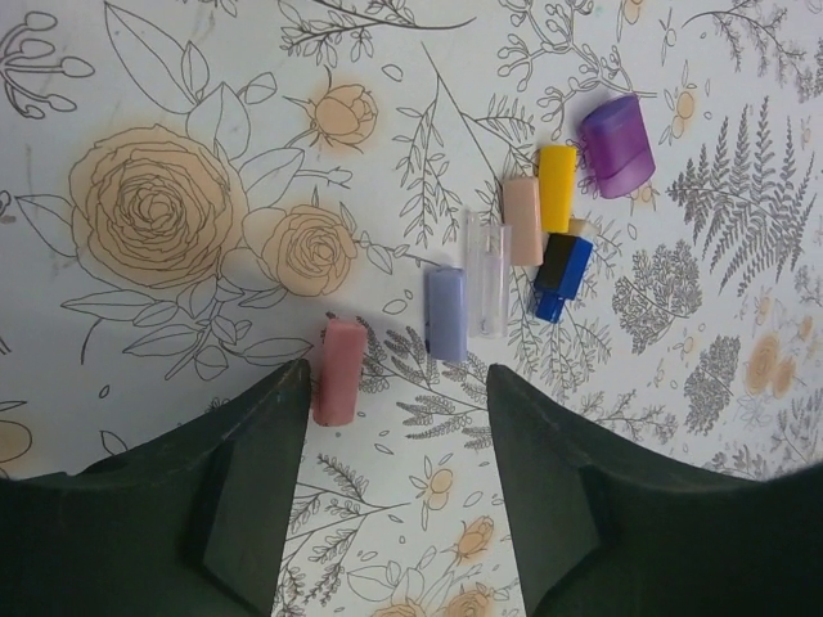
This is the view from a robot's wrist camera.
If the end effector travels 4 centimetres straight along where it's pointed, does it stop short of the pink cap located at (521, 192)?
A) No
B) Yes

B

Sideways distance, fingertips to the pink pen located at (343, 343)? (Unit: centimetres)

left 1.6 centimetres

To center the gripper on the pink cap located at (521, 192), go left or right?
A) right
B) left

A

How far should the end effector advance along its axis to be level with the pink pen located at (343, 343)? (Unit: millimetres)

6 millimetres

